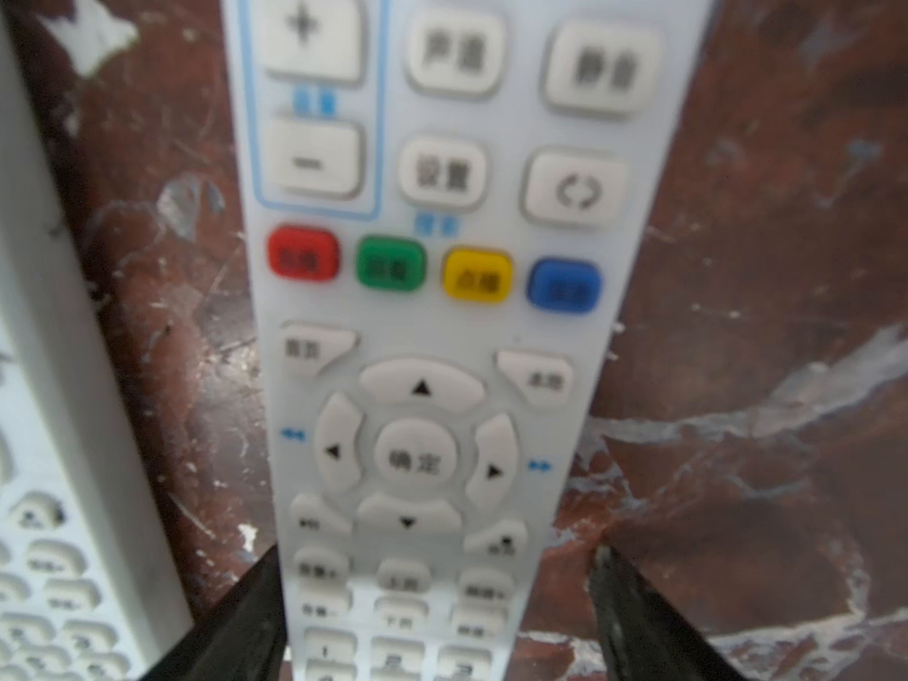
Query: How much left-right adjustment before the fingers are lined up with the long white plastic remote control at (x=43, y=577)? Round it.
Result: Probably 8 cm to the left.
